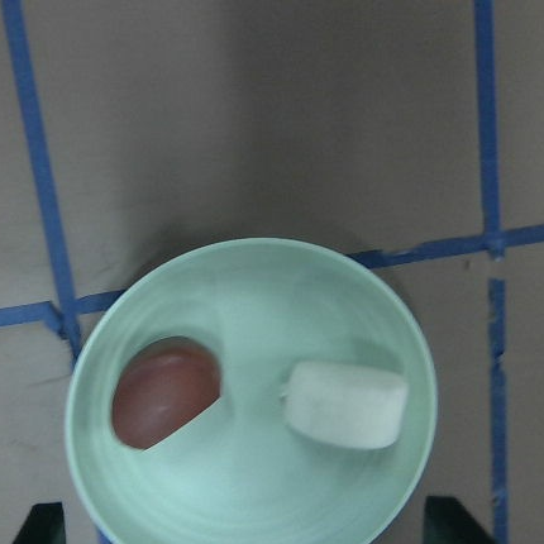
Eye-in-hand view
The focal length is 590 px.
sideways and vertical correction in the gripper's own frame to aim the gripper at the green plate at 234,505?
Right: 10 millimeters and down: 82 millimeters.
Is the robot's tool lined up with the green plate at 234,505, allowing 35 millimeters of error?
Nope.
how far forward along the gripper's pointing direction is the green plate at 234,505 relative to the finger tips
About 180 millimeters.
